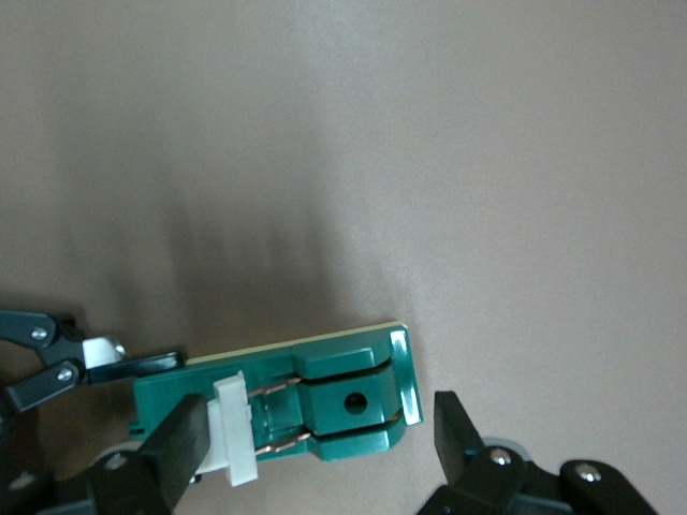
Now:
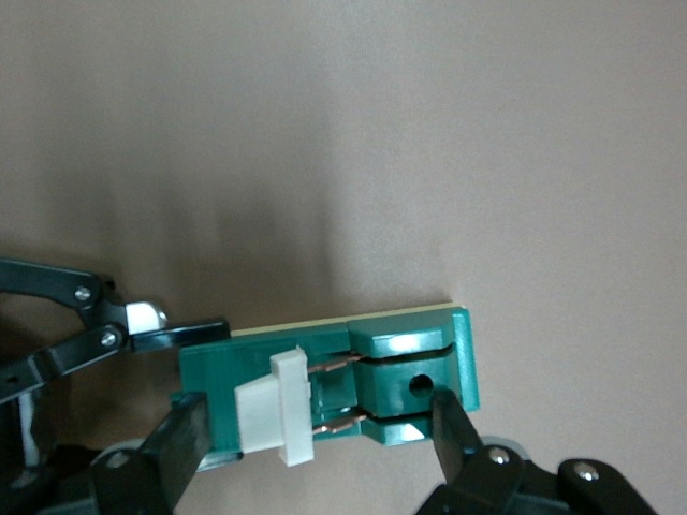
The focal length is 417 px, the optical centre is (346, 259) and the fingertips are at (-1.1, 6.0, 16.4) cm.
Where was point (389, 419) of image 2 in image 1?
[327, 436]
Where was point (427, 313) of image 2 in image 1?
[365, 334]
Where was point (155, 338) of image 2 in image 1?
[111, 371]
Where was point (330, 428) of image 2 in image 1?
[273, 448]
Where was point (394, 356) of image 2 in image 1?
[328, 377]
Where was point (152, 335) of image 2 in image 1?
[109, 368]
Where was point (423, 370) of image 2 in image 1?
[357, 388]
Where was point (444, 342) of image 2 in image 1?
[377, 360]
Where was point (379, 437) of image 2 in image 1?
[320, 454]
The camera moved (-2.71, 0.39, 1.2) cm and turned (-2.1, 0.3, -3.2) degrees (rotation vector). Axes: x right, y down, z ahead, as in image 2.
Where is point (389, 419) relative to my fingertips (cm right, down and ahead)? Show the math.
Same point in image 1: (327, 436)
Lens distortion: small
Corrected for the turn = (327, 436) rotated by (2.1, -0.3, 3.2) degrees = (316, 417)
Disparity in x = 316 - 389 = -73 px
Pixels from centre = 316 - 346 = -30 px
Depth = (focal length · move right - pixels from centre · move ahead) / disparity = (417 · (-2.71) - (-30) · 1.2) / (-73) = (-1130.07 - (-36)) / (-73) = -1094.07 / (-73) = 15.0 cm
Right of the camera = (x - centre x) · depth / focal length = (389 - 346) · 15.0 / 417 = 1.5 cm
Down from the camera = (y - centre y) · depth / focal length = (419 - 259) · 15.0 / 417 = 5.8 cm
From the fingertips = (right, down, depth) - fingertips = (1.5, 5.8, 15.0) - (-1.1, 6.0, 16.4) = (2.6, -0.2, -1.4) cm
Between the fingers? maybe
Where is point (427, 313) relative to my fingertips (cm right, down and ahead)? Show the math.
Same point in image 1: (365, 334)
Lens distortion: small
Corrected for the turn = (365, 334) rotated by (2.1, -0.3, 3.2) degrees = (359, 319)
Disparity in x = 359 - 427 = -68 px
Pixels from centre = 359 - 346 = 13 px
Depth = (focal length · move right - pixels from centre · move ahead) / disparity = (417 · (-2.71) - 13 · 1.2) / (-68) = (-1130.07 - 15.6) / (-68) = -1145.67 / (-68) = 16.8 cm
Right of the camera = (x - centre x) · depth / focal length = (427 - 346) · 16.8 / 417 = 3.3 cm
Down from the camera = (y - centre y) · depth / focal length = (313 - 259) · 16.8 / 417 = 2.2 cm
From the fingertips = (right, down, depth) - fingertips = (3.3, 2.2, 16.8) - (-1.1, 6.0, 16.4) = (4.4, -3.8, 0.4) cm
Between the fingers? no
